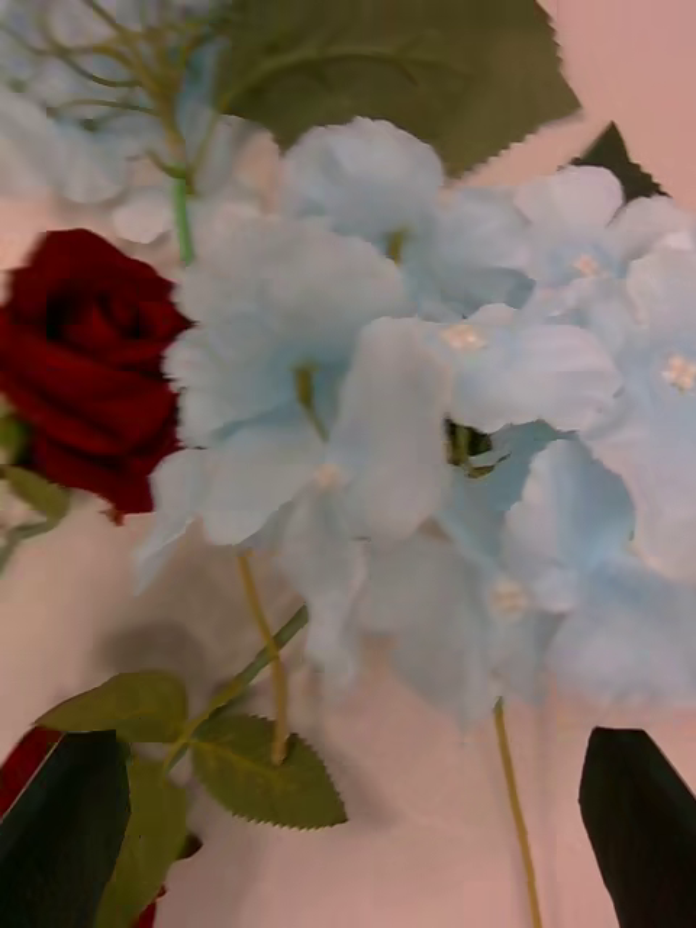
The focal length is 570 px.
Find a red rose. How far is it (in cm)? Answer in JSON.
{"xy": [83, 342], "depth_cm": 17.7}
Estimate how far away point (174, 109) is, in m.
0.220
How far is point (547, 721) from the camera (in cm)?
18.5
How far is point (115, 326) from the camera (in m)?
0.181
